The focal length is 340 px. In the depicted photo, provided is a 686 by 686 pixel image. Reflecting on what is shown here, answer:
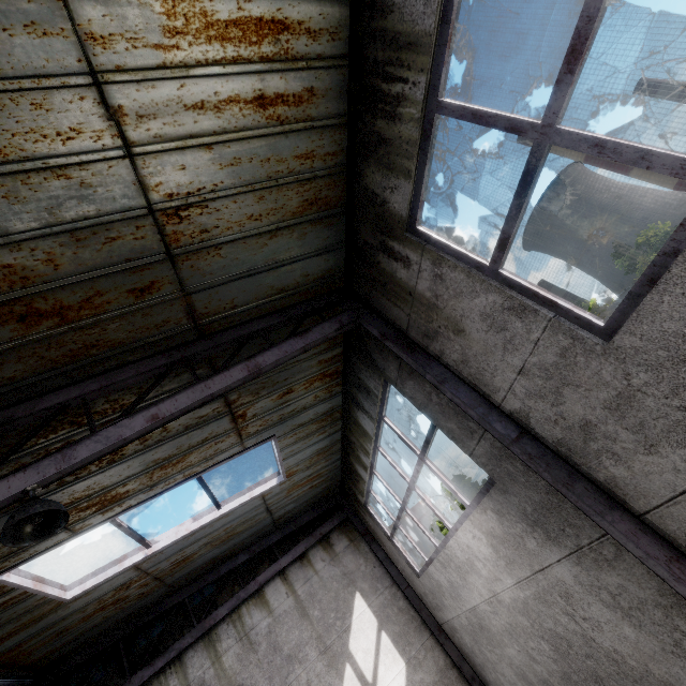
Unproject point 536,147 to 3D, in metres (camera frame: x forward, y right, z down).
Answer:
(2.37, 1.34, -1.35)

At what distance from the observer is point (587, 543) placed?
346 centimetres

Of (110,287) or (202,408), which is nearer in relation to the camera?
(110,287)

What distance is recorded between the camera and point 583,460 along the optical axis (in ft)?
10.1

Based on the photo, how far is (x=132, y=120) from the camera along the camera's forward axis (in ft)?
8.89

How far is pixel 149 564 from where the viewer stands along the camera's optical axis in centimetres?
720

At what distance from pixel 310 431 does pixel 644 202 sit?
103m

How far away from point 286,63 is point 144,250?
2145mm

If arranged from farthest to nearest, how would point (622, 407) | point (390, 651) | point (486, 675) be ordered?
1. point (390, 651)
2. point (486, 675)
3. point (622, 407)

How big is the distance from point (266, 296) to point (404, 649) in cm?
913

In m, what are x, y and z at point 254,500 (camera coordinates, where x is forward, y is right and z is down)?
(7.92, -2.04, 3.63)

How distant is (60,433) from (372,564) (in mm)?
8424

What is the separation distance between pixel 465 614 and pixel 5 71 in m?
9.69

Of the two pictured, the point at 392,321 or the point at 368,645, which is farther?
the point at 368,645

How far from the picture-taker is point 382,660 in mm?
8070

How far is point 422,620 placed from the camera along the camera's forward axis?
27.9 feet

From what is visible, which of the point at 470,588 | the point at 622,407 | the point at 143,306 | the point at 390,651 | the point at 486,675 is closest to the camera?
the point at 622,407

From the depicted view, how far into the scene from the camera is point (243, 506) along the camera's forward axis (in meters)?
7.84

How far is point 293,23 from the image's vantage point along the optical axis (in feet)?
9.40

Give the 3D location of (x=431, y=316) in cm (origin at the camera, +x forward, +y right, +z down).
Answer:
(387, 100, -30)

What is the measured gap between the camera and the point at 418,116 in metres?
2.92

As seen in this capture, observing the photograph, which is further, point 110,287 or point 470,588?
point 470,588

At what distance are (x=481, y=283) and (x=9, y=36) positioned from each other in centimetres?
377
